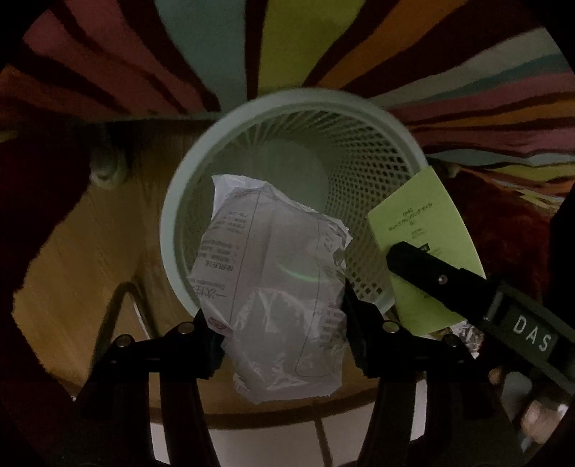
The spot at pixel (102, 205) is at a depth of 0.301 metres.
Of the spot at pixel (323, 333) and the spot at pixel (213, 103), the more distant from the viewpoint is the spot at pixel (213, 103).
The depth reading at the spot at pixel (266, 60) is 0.092 metres.
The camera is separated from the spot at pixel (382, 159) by 0.205 metres.
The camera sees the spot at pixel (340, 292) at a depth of 0.094 metres.
